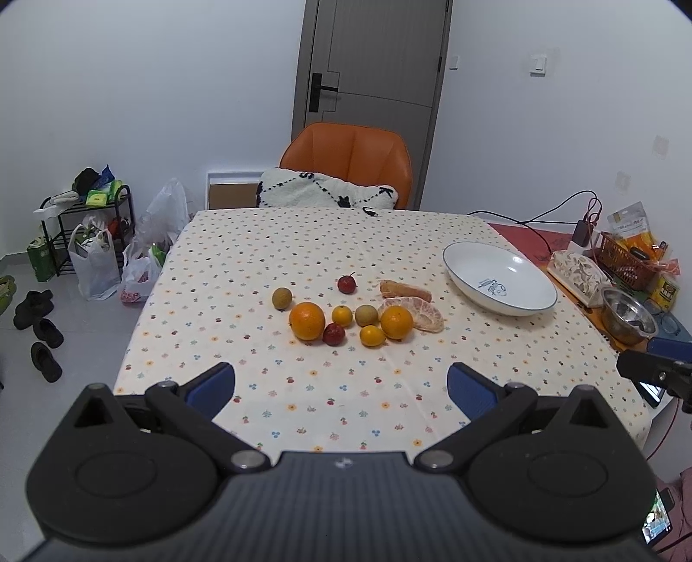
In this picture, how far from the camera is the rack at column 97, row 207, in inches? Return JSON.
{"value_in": 54.6}
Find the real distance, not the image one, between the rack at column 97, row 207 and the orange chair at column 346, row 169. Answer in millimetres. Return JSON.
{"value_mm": 1423}
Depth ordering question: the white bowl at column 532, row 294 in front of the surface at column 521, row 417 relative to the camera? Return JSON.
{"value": false}
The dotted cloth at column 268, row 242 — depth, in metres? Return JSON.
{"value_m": 0.554}
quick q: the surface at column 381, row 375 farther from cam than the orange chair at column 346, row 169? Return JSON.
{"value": false}
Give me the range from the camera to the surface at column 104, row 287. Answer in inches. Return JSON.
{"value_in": 57.0}
